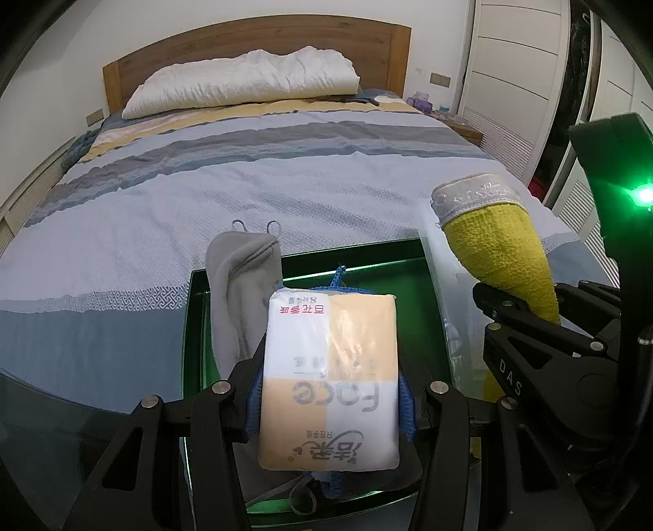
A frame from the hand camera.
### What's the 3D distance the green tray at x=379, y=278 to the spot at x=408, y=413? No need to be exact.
0.18 meters

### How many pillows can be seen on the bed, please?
There is one pillow on the bed.

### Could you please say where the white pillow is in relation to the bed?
On the bed, by the headboard

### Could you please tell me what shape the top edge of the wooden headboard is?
The top edge of the headboard is a gentle curved arch.

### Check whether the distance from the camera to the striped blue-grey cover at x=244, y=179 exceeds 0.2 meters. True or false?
true

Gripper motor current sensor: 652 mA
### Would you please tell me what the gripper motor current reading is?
652 mA

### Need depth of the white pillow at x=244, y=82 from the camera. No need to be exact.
0.71 meters

